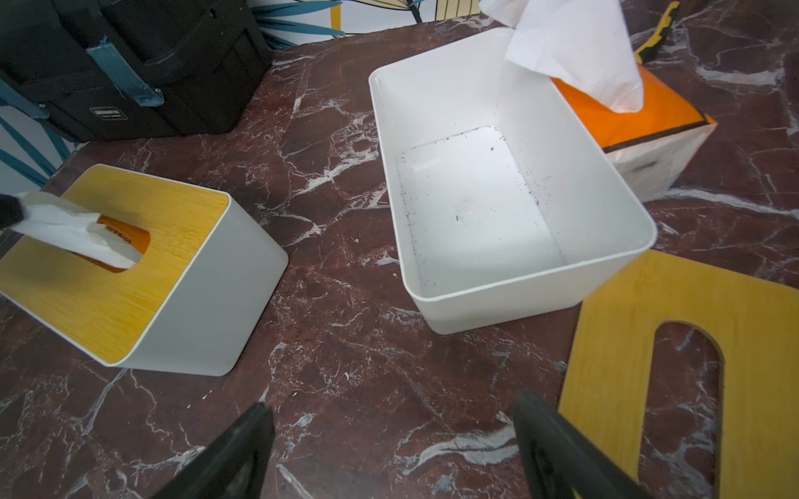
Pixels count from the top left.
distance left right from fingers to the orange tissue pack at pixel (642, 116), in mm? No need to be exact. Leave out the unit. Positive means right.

+164

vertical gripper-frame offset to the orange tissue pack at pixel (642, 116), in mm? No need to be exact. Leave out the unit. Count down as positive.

-76

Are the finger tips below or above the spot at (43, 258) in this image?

below

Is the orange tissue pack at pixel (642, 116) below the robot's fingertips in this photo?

no

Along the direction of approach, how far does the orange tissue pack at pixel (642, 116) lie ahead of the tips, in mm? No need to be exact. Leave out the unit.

141

